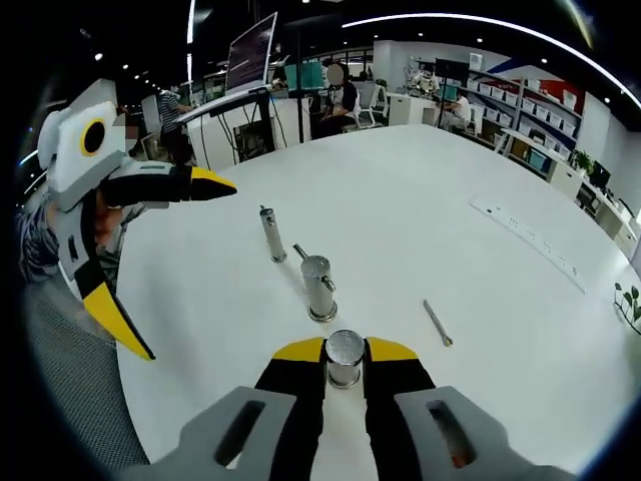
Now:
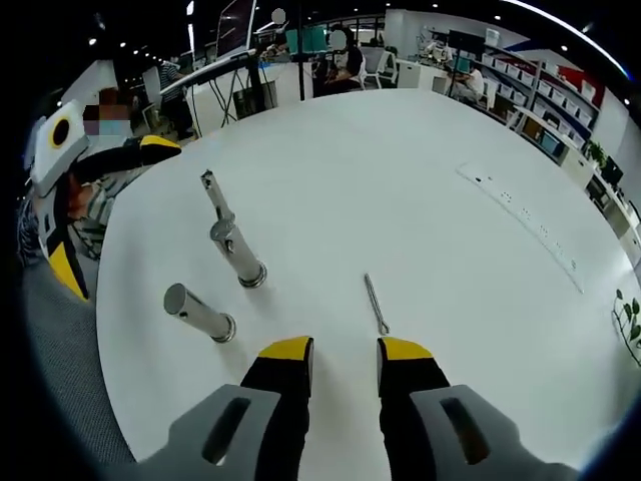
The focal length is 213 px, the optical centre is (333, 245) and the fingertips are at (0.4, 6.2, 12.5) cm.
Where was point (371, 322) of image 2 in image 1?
[435, 337]
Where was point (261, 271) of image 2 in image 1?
[333, 307]
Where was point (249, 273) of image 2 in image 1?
[323, 308]
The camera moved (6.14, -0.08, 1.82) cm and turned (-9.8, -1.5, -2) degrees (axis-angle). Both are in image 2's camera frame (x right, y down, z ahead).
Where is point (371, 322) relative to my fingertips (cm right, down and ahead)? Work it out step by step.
Same point in image 1: (435, 337)
Lens distortion: too large to triangulate
Estimated depth: about 15.1 cm
Right of the camera: about 2.9 cm
Down from the camera: about 5.8 cm
Offset = (right, down, depth) - fingertips = (2.9, 5.8, 15.1) - (0.4, 6.2, 12.5) = (2.5, -0.4, 2.6) cm
Between the fingers? no
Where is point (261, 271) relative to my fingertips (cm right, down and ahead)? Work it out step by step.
Same point in image 1: (333, 307)
Lens distortion: small
Corrected for the turn = (333, 307) rotated by (9.8, 1.5, 2) degrees = (337, 269)
Shift in x = 337 - 261 = 76 px
Pixels from centre = 337 - 333 = 4 px
Depth = (focal length * move right - pixels from centre * move ahead) / shift = (213 * 6.14 - 4 * 1.82) / 76 = (1307.82 - 7.28) / 76 = 1300.54 / 76 = 17.1 cm
Right of the camera: about -6.0 cm
Down from the camera: about 2.2 cm
Offset = (right, down, depth) - fingertips = (-6.0, 2.2, 17.1) - (0.4, 6.2, 12.5) = (-6.4, -4.0, 4.6) cm
Between the fingers? no
